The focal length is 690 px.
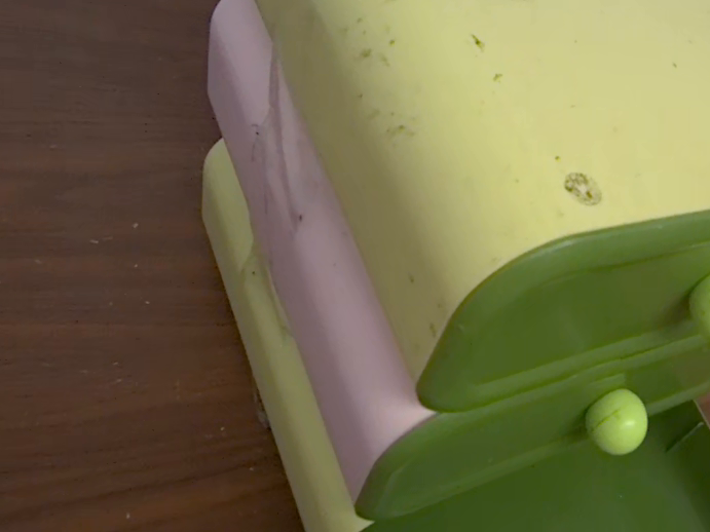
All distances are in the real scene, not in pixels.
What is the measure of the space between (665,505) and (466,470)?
169mm

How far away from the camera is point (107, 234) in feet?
1.319

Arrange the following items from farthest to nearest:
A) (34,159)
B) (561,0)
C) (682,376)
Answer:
(34,159) → (682,376) → (561,0)

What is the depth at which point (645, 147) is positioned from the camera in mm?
168

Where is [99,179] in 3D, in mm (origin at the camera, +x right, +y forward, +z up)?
(-125, 422, 43)

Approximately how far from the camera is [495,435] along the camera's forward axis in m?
0.225

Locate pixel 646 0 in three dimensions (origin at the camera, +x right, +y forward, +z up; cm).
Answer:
(9.5, 21.0, 8.2)

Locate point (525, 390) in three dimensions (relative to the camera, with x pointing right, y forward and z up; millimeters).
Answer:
(52, 204, -36)

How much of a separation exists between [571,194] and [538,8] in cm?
6.7

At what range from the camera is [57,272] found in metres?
0.385

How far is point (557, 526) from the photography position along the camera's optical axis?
32.9cm

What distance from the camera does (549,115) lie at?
0.167 meters

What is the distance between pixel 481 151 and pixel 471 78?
0.022m

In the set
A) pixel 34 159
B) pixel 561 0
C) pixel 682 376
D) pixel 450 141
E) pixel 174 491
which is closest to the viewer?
pixel 450 141

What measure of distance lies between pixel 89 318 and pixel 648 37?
283 mm

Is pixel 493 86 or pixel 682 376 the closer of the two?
pixel 493 86

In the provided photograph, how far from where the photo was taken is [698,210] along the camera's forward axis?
6.28 inches

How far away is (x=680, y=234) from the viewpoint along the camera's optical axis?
0.160m

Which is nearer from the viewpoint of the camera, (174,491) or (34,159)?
(174,491)

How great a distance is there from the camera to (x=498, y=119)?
163mm

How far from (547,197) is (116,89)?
1.206ft

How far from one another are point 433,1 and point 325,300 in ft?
0.310

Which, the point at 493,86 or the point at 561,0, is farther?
the point at 561,0
